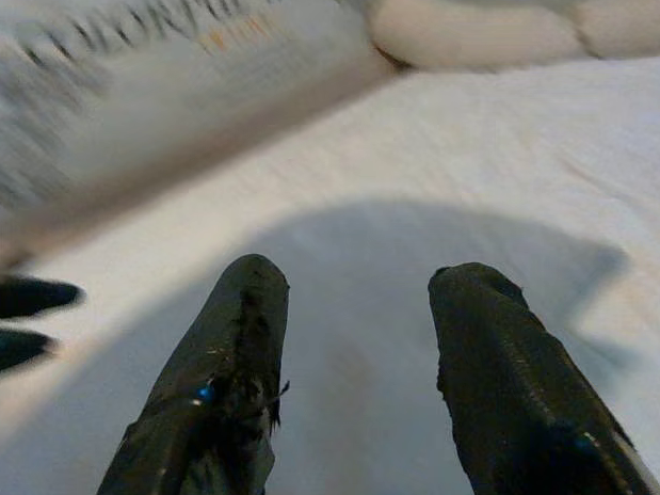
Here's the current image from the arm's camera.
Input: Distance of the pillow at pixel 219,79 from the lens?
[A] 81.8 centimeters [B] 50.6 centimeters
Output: [A]
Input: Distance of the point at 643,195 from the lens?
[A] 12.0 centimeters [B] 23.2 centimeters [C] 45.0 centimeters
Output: [C]
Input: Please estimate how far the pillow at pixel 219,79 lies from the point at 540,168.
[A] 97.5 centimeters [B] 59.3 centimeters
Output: [B]
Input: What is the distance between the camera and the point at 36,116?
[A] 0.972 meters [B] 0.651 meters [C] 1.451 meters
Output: [B]
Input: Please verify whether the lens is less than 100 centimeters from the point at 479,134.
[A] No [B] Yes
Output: [B]
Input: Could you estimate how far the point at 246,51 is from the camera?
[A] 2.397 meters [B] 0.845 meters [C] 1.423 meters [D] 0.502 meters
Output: [B]
